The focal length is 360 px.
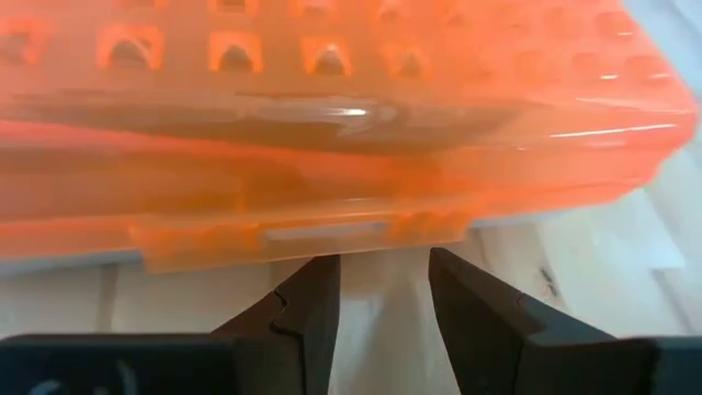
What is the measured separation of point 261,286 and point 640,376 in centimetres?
9.3

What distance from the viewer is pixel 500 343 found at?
6.5cm

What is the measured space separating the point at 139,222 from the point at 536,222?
0.455 feet

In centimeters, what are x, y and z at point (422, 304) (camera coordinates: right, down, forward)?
(2.4, 3.5, 11.9)

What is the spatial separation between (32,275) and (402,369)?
0.357ft

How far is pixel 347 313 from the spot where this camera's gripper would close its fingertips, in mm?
21

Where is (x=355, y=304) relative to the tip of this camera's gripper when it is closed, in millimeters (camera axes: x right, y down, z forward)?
(-9, 15, 5)

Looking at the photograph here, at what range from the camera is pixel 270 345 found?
4.4 centimetres

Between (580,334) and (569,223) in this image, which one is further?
(569,223)

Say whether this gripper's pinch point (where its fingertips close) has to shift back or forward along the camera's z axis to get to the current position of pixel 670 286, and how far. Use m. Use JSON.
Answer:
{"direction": "forward", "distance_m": 0.034}

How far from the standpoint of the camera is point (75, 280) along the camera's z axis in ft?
0.329

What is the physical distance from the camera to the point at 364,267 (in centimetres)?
12.0

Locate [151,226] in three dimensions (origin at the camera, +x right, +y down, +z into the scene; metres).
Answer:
(-0.042, 0.005, 0.074)

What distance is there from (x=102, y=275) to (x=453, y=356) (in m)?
0.099

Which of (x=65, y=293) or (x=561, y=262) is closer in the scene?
(x=65, y=293)

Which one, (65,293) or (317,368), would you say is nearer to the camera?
(317,368)

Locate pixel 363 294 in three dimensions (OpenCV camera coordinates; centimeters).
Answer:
(0.4, 3.0, 11.6)

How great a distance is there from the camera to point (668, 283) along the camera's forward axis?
14.3 centimetres

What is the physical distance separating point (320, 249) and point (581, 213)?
12.1 centimetres

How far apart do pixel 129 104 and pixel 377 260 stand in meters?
0.085

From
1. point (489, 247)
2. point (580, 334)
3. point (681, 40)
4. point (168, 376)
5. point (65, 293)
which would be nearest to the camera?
point (168, 376)

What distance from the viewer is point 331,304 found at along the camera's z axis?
3.41 inches

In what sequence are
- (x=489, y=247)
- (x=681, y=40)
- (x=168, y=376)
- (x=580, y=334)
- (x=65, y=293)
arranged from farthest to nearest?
(x=681, y=40) → (x=489, y=247) → (x=65, y=293) → (x=580, y=334) → (x=168, y=376)

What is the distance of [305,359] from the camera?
62 millimetres

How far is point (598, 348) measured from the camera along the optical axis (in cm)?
4.3

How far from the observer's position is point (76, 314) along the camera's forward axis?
97mm

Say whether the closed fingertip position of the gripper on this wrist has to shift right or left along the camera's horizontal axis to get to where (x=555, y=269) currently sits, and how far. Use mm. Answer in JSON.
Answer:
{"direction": "right", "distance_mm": 67}
